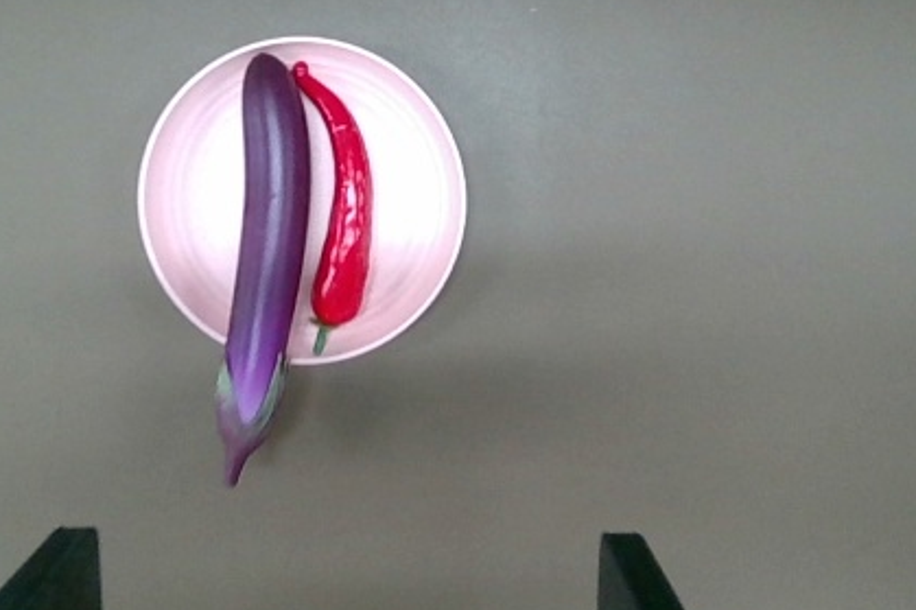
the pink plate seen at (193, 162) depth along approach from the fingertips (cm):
36.5
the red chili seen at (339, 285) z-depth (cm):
51.7
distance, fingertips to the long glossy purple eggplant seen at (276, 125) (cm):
35.0
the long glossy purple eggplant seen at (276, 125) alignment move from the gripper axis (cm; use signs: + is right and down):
[-6.5, -9.2]
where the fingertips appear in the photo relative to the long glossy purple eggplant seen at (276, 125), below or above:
below
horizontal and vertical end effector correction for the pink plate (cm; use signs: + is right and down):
[-12.2, -7.1]
